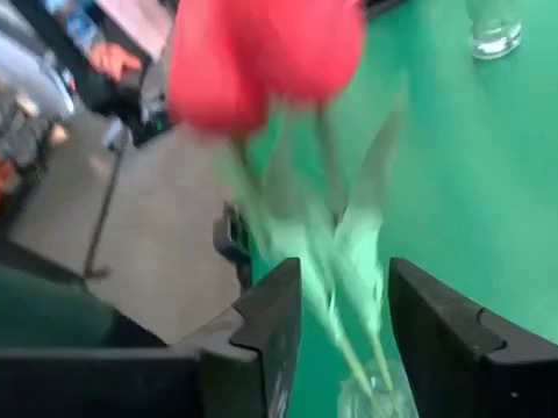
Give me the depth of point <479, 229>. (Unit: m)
Point <479, 229> sits about 0.37 meters away.
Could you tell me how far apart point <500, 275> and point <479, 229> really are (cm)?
Roughly 5 centimeters in a straight line.
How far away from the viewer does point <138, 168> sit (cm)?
The camera is 285 centimeters from point <138, 168>.
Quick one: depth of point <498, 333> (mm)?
About 60 millimeters.
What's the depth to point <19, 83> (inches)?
I'd say 154 inches.
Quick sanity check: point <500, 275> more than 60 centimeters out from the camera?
No
